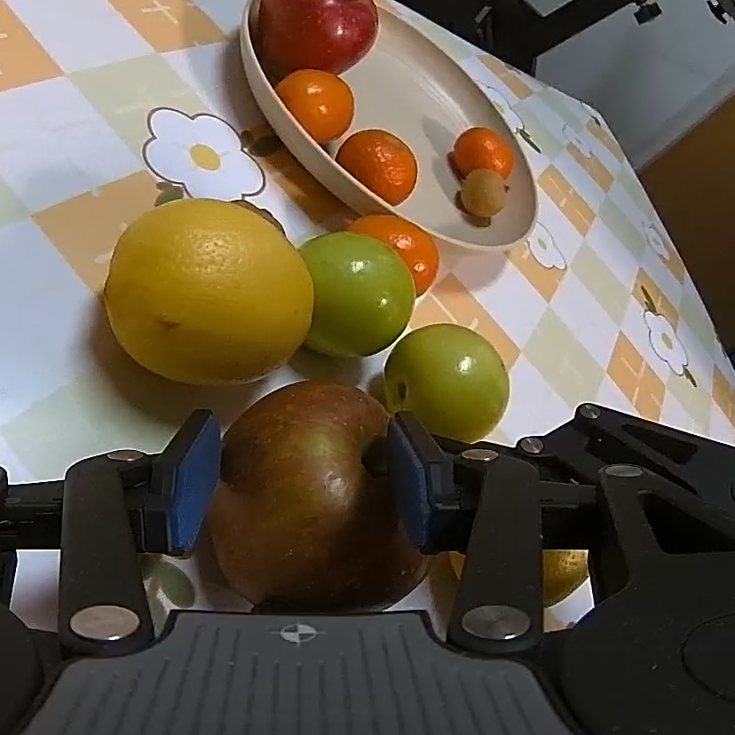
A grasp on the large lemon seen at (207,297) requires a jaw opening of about 60 mm.
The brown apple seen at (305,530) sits 129 mm from the camera.
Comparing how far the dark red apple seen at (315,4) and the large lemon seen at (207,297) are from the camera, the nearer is the large lemon.
